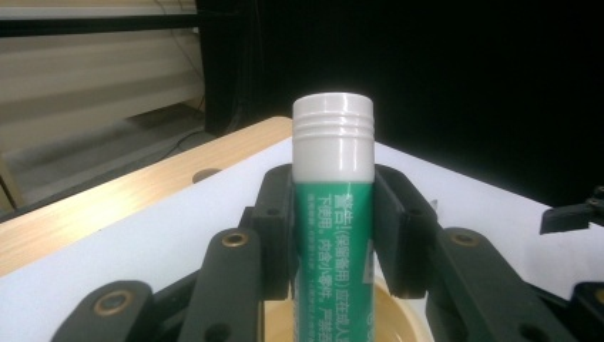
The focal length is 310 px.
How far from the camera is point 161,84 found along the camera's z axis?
57.69 inches

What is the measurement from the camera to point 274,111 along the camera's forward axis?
4.019 feet

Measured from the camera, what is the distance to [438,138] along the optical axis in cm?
70.6

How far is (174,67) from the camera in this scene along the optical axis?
1.483 m

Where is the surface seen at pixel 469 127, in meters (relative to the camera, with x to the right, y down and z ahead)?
(0.351, -0.092, 0.647)

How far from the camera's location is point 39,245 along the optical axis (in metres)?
0.306

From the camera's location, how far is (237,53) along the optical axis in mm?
1363

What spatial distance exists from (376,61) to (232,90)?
2.821 feet

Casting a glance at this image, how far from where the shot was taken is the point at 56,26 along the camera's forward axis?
866mm

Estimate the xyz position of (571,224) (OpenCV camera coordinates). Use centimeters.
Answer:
(23.9, 4.7, 27.2)

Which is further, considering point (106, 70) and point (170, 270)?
point (106, 70)

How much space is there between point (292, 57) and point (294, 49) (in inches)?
1.10

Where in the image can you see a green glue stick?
[332,214]

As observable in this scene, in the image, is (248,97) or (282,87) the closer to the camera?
(282,87)

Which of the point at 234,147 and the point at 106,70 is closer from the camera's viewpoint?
the point at 234,147

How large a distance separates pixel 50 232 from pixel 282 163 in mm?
274

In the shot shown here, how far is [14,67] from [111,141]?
0.614m

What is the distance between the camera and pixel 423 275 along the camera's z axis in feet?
0.242
